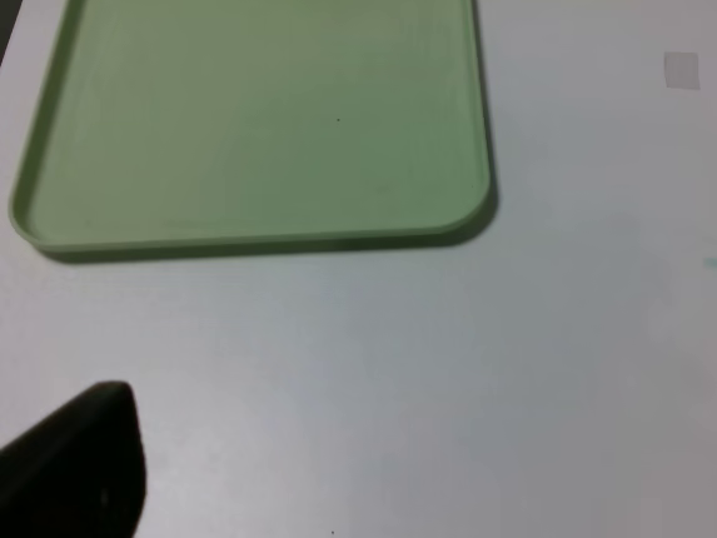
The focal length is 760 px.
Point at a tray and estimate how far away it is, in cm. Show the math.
Pixel: (248, 90)
Opposite edges: (41, 95), (481, 95)
Size in the image = 481 - 41 = 440 px
Real size ≈ 27.5 cm
Distance from the camera = focal length × real size / size in the image = 760 × 27.5 / 440 = 47.5 cm
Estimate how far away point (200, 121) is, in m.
0.468
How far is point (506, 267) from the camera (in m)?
0.406
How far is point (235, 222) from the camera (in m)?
0.430
